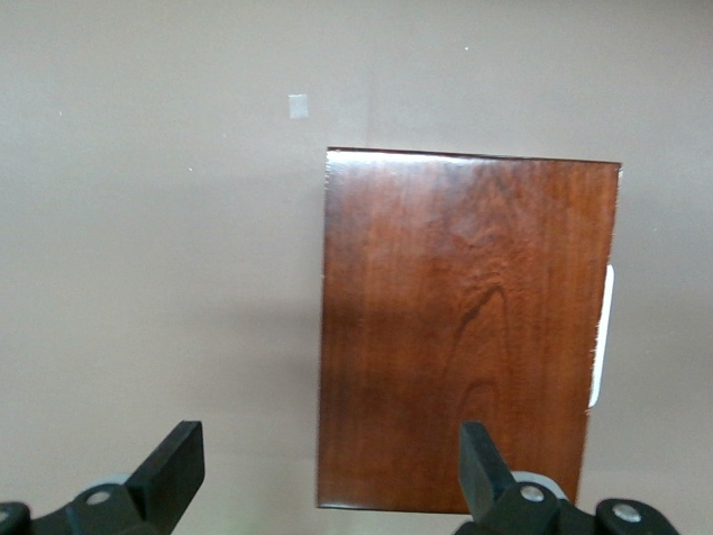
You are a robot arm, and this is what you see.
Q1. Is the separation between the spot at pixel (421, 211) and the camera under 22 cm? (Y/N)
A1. N

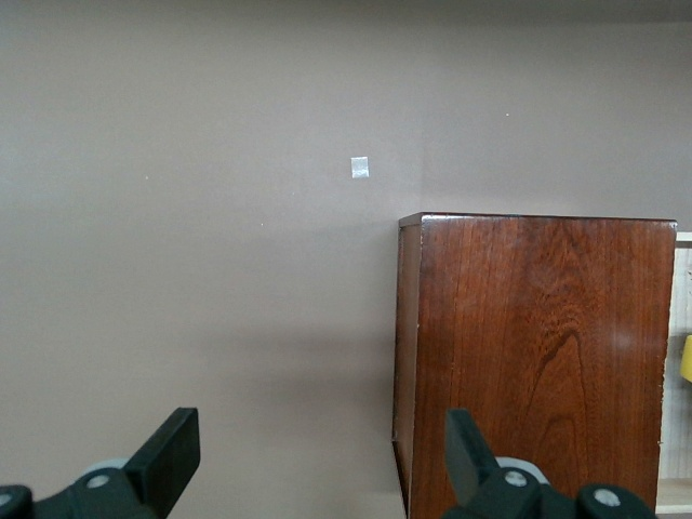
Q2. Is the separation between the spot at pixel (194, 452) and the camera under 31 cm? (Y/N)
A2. Y

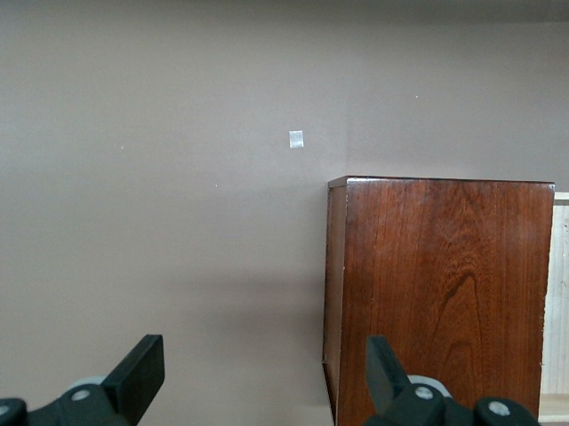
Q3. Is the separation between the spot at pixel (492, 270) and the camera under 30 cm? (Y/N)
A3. N

